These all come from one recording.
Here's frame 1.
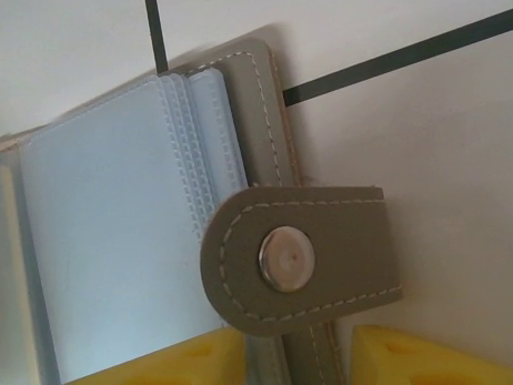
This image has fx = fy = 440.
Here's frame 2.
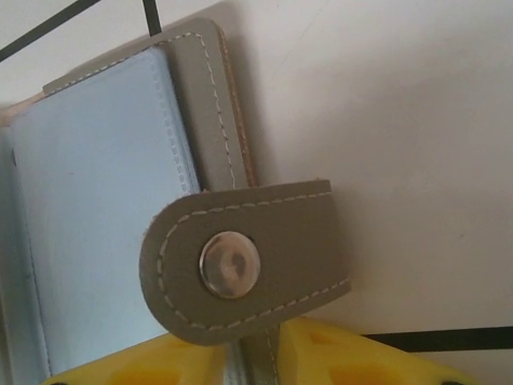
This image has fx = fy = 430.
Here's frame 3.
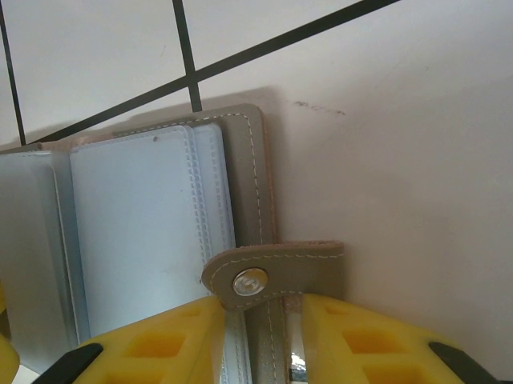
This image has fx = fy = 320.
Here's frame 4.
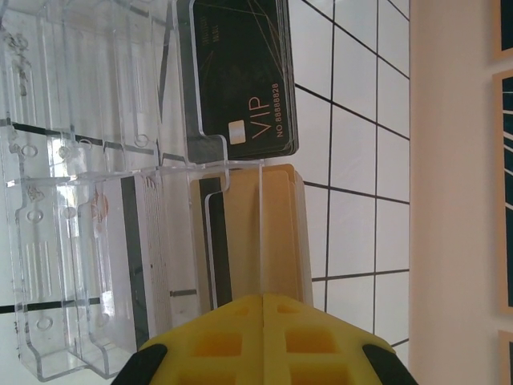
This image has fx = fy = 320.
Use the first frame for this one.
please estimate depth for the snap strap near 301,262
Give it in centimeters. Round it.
6
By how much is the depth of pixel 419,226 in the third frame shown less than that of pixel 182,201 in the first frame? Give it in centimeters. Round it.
2
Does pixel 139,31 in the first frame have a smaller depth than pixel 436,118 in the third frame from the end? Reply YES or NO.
NO
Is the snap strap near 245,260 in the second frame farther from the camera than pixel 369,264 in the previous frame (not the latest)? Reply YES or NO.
NO
